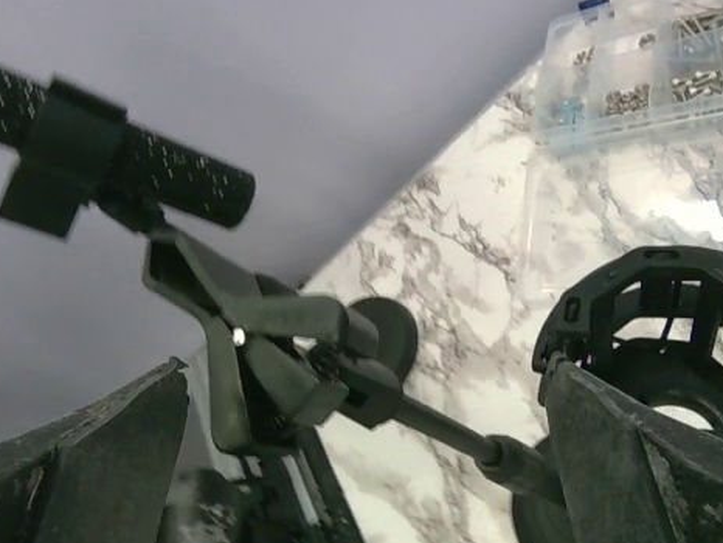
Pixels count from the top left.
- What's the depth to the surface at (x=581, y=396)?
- It's roughly 121mm from the lens.
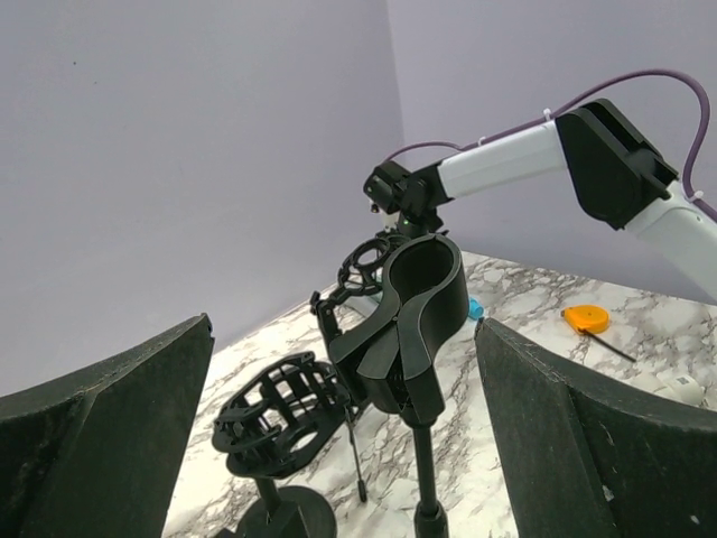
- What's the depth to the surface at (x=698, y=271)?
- It's roughly 445mm from the lens.
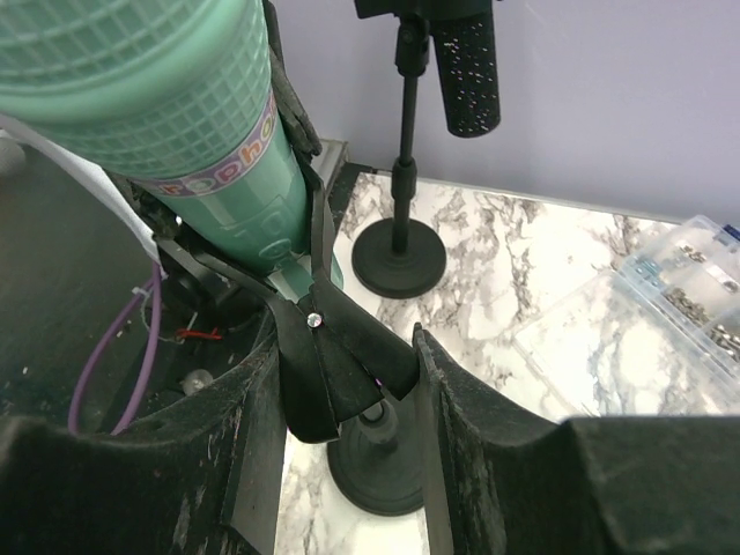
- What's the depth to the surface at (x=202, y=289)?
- It's roughly 380mm from the lens.
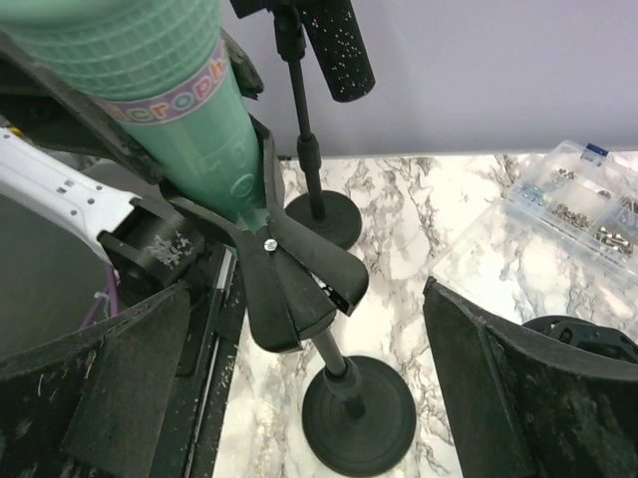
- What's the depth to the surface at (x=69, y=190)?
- It's roughly 372mm from the lens.
